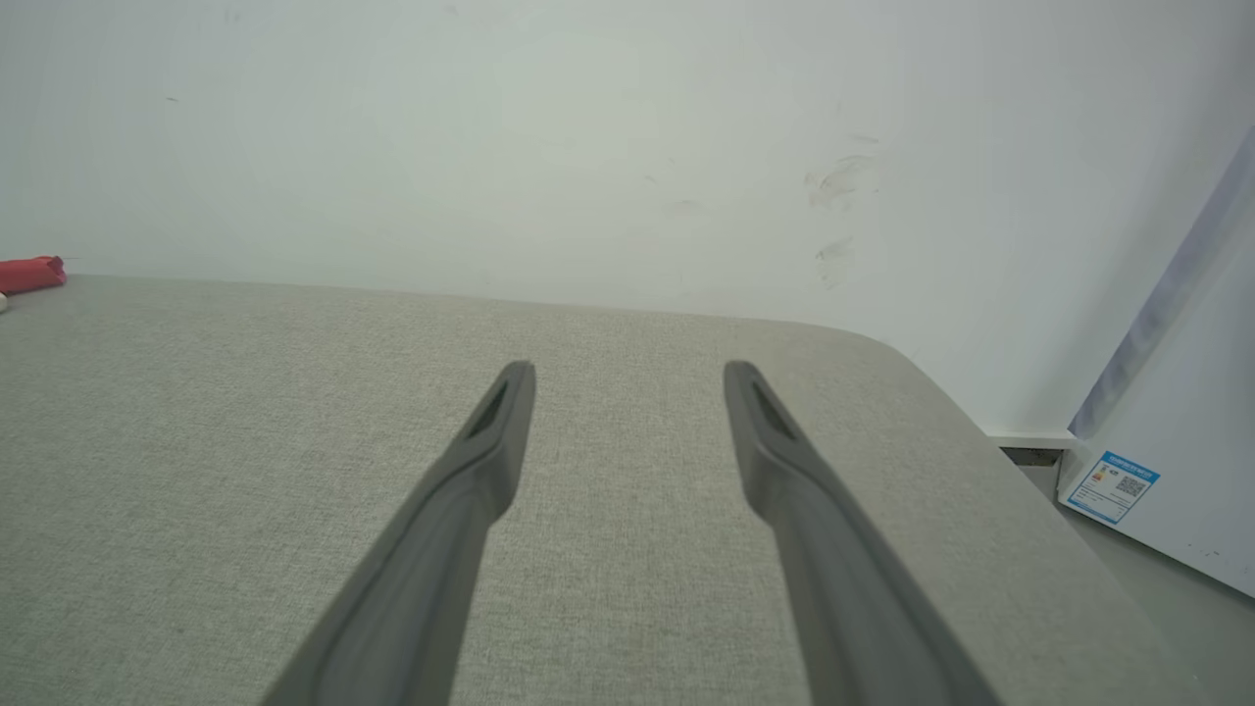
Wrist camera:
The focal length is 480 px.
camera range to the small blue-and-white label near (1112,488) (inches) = 26
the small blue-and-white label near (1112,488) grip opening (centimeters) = 10
